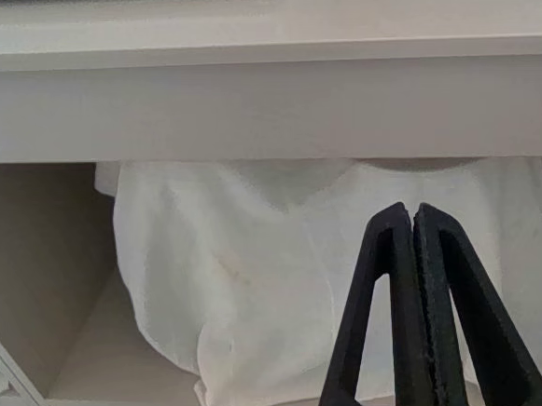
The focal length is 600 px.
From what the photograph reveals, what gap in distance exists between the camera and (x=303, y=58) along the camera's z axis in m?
0.438

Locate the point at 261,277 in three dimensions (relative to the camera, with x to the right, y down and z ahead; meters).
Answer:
(-0.010, 0.090, 0.730)

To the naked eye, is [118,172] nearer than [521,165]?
No

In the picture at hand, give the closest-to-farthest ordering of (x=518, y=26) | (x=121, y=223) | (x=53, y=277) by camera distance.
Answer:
(x=518, y=26) < (x=121, y=223) < (x=53, y=277)

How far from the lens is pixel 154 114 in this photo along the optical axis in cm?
50.3

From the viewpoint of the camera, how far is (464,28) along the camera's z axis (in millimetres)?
415

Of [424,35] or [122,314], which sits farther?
[122,314]

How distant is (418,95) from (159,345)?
524mm

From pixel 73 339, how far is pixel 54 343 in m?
0.044

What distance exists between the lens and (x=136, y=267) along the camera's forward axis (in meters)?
0.756

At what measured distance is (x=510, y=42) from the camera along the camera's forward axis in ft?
1.308

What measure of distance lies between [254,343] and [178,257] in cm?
14.6

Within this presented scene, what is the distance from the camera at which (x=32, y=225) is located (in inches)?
33.31

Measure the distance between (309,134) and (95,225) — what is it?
599 millimetres

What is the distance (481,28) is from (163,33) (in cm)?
23.2

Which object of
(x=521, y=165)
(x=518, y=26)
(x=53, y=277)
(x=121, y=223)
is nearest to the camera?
(x=518, y=26)

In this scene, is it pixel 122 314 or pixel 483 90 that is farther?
pixel 122 314

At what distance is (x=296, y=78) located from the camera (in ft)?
1.492

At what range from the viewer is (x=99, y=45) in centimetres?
47.6

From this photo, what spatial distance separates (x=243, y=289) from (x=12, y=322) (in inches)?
11.68

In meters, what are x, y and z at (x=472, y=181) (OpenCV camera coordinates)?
(0.204, -0.023, 0.596)

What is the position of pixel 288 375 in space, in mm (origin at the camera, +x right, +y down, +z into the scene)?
(22, 221, 762)

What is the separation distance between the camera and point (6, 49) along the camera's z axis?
19.41 inches
